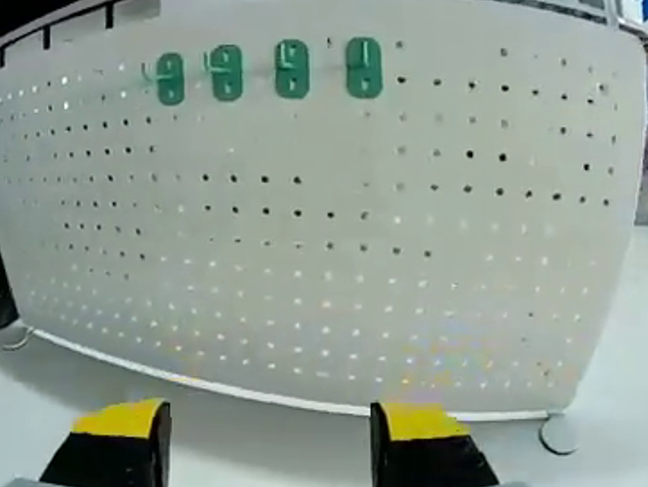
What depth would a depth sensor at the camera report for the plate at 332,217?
290 mm
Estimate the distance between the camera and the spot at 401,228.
284 mm
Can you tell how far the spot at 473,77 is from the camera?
237 mm
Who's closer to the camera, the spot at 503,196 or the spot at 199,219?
The spot at 503,196
